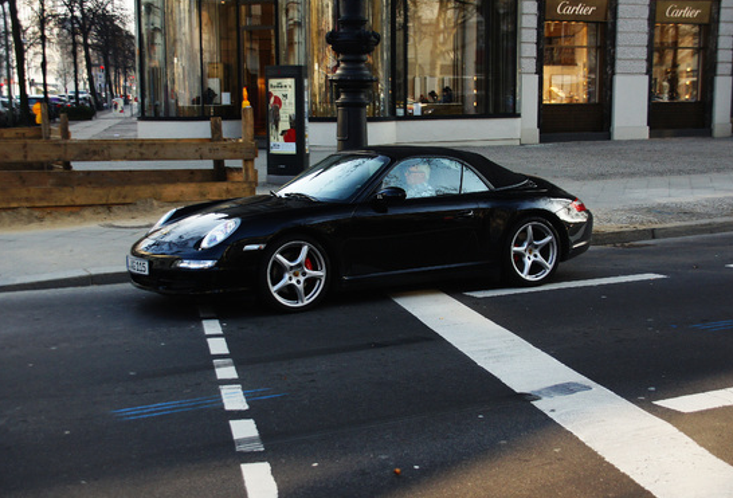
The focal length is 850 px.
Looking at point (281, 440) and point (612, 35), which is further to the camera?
point (612, 35)

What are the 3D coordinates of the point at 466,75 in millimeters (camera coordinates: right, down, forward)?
(2891, -5012, 24557)

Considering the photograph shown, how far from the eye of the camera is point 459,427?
15.0 feet

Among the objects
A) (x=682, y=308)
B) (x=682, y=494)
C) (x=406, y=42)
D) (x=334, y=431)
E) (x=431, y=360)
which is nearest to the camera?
(x=682, y=494)

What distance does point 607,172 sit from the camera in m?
17.4

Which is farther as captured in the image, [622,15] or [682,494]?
[622,15]

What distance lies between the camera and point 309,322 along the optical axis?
6.77 m

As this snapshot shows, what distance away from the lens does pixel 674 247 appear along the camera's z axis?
10421 mm

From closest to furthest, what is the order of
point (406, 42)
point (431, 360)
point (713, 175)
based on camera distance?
point (431, 360), point (713, 175), point (406, 42)

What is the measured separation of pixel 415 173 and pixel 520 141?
705 inches

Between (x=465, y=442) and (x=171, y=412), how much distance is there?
65.5 inches

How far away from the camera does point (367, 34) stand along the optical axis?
10406 mm

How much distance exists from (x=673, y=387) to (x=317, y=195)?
358 centimetres

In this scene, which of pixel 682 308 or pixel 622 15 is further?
pixel 622 15

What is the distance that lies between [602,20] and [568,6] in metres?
1.41

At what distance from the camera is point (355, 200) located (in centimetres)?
737

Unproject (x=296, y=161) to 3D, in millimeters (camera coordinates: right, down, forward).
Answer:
(-1286, -1591, 15419)

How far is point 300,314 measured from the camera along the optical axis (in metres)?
7.02

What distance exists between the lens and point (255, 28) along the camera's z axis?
77.7 ft

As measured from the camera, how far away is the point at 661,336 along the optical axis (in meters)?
6.35

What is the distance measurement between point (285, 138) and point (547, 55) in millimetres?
12873

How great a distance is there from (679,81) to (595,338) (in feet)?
78.0

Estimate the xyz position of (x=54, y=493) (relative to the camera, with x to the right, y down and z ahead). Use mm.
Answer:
(-1407, 1101, 3799)
